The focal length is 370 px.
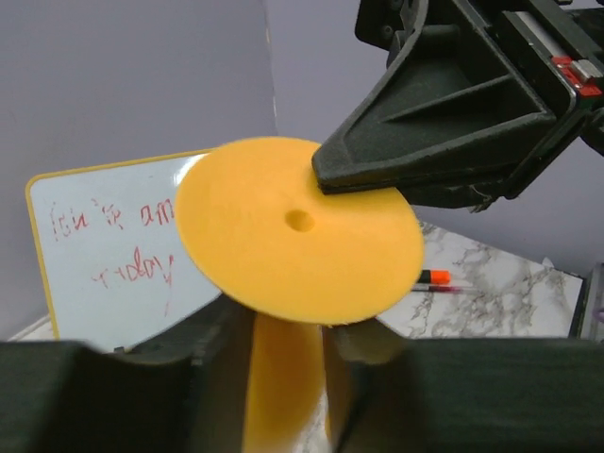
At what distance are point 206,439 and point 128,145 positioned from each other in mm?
674

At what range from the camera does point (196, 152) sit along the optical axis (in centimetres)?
55.6

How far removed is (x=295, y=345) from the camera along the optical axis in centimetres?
11.9

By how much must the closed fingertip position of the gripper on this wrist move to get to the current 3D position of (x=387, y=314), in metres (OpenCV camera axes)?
(0.142, 0.119, 0.461)

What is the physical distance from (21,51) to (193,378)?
60.1cm

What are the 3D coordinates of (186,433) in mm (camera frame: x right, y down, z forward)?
(-22, 37, 66)

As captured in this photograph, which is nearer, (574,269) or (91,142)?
(91,142)

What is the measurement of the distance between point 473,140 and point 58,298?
595 millimetres

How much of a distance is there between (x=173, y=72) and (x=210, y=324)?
2.278ft

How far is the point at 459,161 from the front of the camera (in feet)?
0.41

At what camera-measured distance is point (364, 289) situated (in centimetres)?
9.9

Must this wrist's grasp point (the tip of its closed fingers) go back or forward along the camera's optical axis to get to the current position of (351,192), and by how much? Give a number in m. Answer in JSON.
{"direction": "back", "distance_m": 0.026}

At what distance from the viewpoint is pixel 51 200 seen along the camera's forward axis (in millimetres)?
527

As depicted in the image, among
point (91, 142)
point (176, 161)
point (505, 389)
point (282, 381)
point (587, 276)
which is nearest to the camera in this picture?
point (505, 389)

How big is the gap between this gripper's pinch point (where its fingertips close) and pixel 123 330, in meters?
0.49

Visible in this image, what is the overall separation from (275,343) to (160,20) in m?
0.67

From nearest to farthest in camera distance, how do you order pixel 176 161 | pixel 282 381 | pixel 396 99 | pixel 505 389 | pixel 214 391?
pixel 505 389
pixel 214 391
pixel 282 381
pixel 396 99
pixel 176 161

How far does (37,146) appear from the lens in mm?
535

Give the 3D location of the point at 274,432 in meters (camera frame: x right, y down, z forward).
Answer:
(-0.010, 0.066, 0.120)

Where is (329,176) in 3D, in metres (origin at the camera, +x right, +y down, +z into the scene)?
(0.008, -0.017, 0.118)

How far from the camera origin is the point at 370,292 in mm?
98

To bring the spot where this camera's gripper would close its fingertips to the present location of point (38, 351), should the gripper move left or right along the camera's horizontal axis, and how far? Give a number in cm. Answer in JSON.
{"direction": "left", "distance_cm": 1.8}

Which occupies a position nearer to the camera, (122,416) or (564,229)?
(122,416)

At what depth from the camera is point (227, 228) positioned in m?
0.10

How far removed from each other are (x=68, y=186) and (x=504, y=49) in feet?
1.88

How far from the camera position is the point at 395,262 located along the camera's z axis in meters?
0.11

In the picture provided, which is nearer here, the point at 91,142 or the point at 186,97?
the point at 91,142
